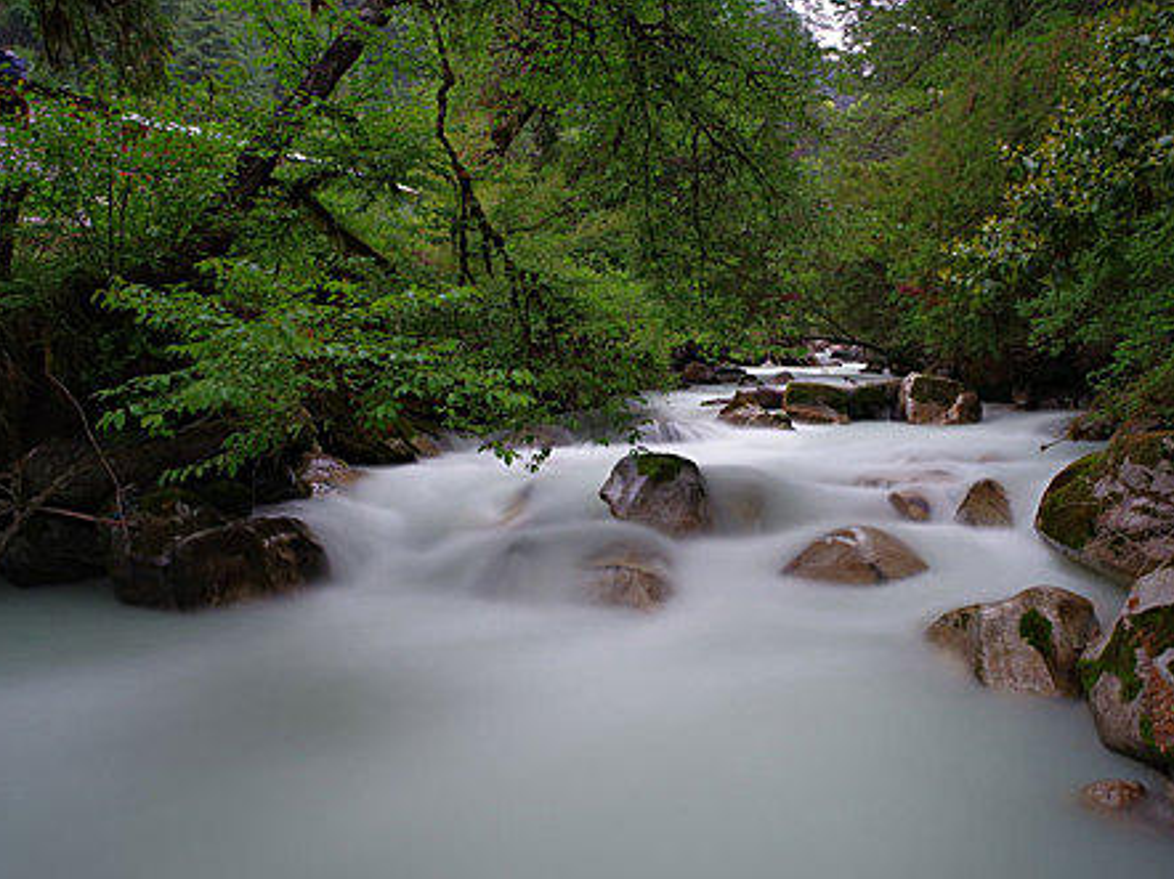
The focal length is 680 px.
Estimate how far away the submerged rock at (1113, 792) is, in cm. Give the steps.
Edge pixels: (1079, 794), (1147, 794)
True size: about 26.8 cm
Size in the image = 1147 - 1079 = 68 px
Distance = focal length * true size / size in the image = 680 * 26.8 / 68 = 268.0 cm
